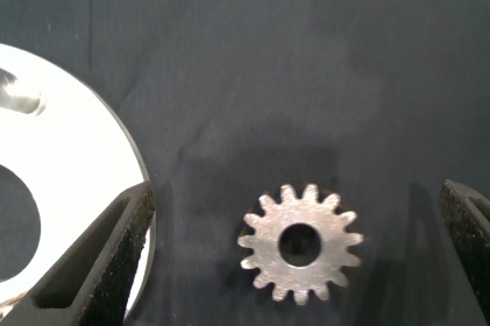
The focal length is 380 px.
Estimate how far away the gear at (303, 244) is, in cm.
14.0
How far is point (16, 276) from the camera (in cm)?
15.3
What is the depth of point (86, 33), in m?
0.146
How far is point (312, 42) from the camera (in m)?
0.144
